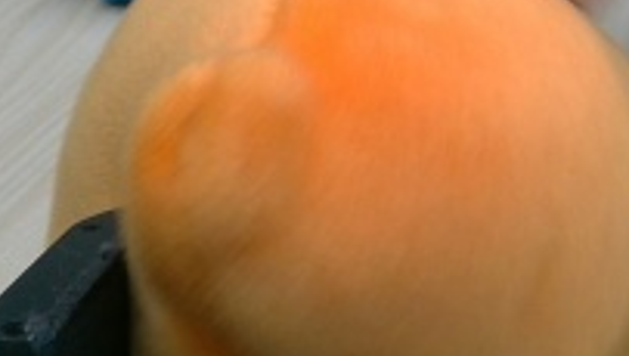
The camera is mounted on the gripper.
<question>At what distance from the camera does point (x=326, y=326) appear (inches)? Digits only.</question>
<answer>2.6</answer>
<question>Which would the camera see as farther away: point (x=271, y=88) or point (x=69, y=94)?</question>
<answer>point (x=69, y=94)</answer>
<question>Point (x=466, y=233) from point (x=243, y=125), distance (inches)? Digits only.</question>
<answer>1.0</answer>
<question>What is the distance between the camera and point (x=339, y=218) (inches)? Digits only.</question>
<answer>2.5</answer>
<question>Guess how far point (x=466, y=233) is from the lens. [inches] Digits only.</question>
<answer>2.6</answer>
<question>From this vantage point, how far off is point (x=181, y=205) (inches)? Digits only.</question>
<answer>2.5</answer>
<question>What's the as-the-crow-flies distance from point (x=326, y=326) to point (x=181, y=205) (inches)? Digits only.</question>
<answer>0.7</answer>
